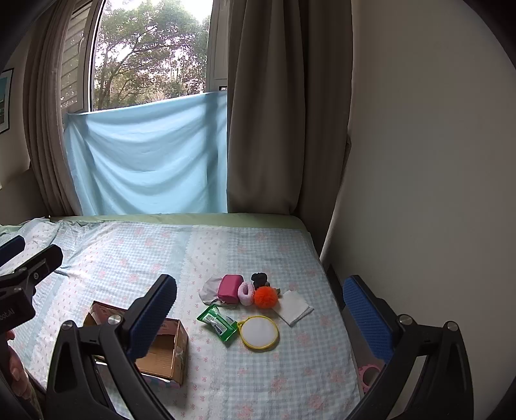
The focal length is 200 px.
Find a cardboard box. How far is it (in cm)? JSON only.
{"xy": [163, 365], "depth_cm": 39.1}
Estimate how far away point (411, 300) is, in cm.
41.5
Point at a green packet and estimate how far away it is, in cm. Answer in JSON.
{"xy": [223, 324], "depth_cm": 50.4}
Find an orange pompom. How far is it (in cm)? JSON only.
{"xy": [266, 296], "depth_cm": 56.4}
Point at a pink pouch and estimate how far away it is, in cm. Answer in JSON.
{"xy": [228, 289], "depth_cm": 60.1}
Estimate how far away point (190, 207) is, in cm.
125.2
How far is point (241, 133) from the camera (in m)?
0.81
